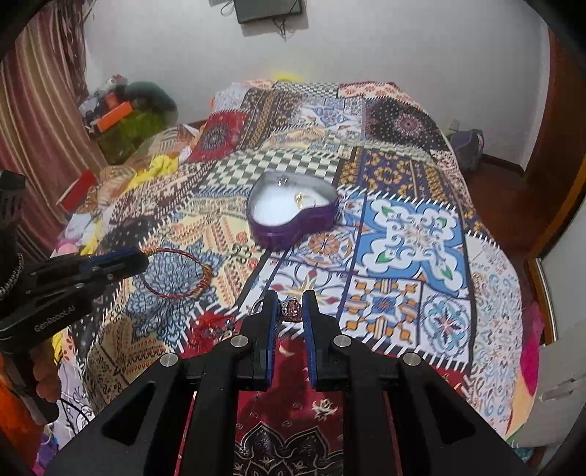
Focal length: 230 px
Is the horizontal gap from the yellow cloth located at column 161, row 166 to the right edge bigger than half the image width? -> yes
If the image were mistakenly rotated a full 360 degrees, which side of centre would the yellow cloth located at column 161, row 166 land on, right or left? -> left
